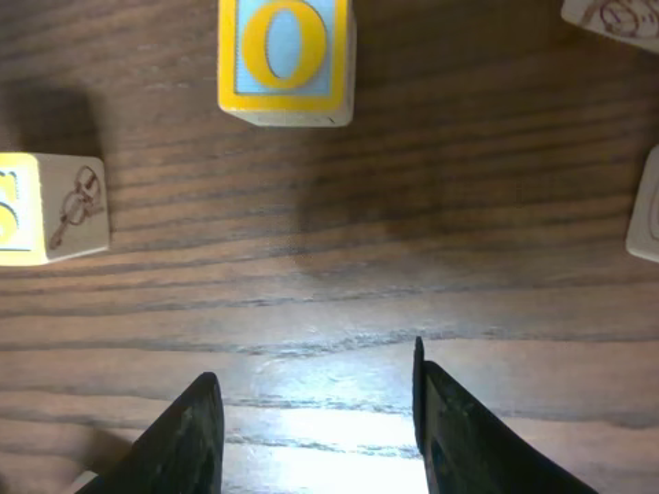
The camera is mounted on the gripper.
### The yellow cube at 25,199: how far in front of the fingers, along the direction the hand points?
Options: 39 mm | 27 mm | 56 mm | 19 mm
39 mm

### To get the tool pointing straight at the yellow cube at 25,199, which way do I go and by how much?
Options: left: 75 mm; up: 33 mm | right: 75 mm; down: 33 mm | left: 75 mm; down: 33 mm | right: 75 mm; up: 33 mm
left: 75 mm; up: 33 mm

